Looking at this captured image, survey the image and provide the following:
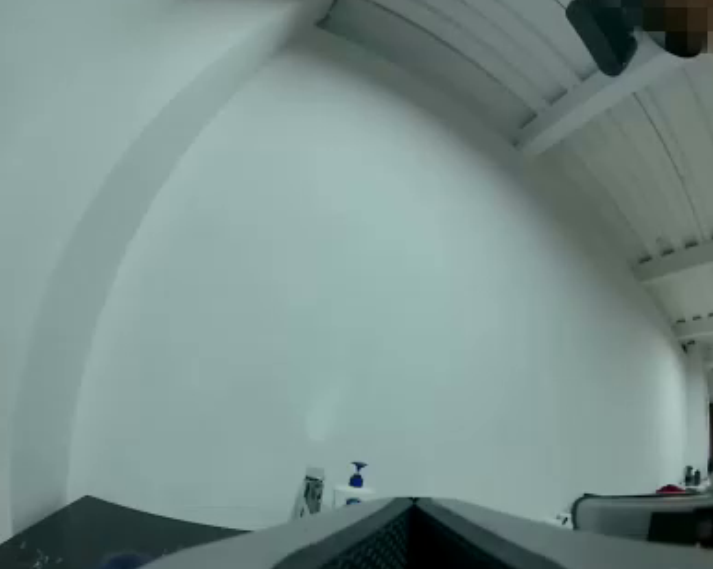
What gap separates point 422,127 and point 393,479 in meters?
1.369

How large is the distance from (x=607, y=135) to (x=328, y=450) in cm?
230.1

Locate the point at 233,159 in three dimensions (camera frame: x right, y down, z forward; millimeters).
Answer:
(-364, -376, 815)

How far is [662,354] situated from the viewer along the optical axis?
5.670 feet

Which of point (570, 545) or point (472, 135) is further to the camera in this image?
point (472, 135)

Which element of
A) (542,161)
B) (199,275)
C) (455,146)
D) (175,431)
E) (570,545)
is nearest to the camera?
(570,545)

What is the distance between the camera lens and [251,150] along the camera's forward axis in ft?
2.781

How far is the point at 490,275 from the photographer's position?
101.7 cm

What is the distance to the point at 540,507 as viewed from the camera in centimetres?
71.1

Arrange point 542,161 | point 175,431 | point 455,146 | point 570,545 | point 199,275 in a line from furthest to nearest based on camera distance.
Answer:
point 542,161 > point 455,146 > point 199,275 > point 175,431 > point 570,545

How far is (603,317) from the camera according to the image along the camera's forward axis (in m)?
1.314

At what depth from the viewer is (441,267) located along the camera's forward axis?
0.936 m

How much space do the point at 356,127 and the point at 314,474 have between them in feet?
3.688

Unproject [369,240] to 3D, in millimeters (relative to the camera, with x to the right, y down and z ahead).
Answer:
(38, -136, 870)

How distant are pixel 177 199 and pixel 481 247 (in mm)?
1022

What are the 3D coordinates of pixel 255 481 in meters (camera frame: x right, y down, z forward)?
(-0.252, 0.430, 0.524)

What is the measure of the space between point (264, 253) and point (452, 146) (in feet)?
3.263

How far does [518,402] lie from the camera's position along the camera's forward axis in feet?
2.797

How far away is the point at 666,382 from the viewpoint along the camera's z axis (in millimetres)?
1625

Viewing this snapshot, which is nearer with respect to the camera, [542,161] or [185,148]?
[185,148]

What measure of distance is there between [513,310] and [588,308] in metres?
0.739

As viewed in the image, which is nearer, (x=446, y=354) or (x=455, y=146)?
(x=446, y=354)

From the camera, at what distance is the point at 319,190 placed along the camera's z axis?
87.5 cm
